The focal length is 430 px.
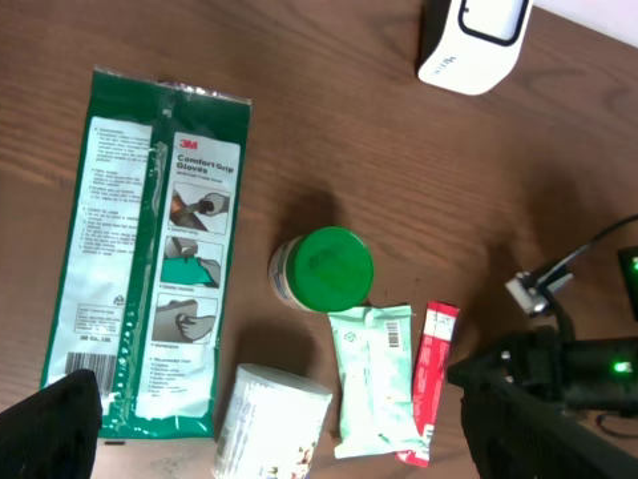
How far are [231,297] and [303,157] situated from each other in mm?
152

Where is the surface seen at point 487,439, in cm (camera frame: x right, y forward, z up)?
(3.3, 8.8, -4.0)

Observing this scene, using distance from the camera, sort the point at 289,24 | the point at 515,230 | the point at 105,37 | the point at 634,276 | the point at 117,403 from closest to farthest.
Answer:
the point at 117,403 < the point at 634,276 < the point at 105,37 < the point at 289,24 < the point at 515,230

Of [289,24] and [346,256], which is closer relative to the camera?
[346,256]

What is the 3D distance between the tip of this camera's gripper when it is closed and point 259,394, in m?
0.256

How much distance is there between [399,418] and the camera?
0.405 metres

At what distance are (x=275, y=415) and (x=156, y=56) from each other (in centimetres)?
33.1

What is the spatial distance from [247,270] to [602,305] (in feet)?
1.394

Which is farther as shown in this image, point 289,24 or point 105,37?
point 289,24

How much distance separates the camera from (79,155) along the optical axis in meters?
0.353

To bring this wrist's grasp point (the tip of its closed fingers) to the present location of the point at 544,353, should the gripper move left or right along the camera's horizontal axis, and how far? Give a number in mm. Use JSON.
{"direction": "right", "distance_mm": 192}

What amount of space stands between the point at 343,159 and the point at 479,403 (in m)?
0.367

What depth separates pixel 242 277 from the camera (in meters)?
0.391

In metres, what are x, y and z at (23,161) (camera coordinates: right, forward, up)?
(-0.247, 0.337, 0.065)

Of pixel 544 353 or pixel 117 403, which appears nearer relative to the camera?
pixel 117 403

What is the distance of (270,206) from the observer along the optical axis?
0.408m

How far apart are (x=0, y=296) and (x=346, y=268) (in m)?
0.275

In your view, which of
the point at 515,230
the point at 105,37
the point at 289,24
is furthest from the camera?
the point at 515,230

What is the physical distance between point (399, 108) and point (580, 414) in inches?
13.10

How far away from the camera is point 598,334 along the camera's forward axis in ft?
1.731

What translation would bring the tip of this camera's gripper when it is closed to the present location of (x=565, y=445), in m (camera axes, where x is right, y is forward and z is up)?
(0.046, -0.028, 0.004)

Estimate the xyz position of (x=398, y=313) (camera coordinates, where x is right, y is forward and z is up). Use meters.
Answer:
(0.075, 0.429, -0.072)

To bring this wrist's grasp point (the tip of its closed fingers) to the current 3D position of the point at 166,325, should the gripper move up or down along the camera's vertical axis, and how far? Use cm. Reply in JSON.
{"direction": "down", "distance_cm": 3.7}

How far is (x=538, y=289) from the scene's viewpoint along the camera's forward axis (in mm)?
409

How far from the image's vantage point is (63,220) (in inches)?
13.47

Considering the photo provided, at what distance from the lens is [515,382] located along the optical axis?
0.375m

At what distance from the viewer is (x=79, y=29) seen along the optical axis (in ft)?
1.198
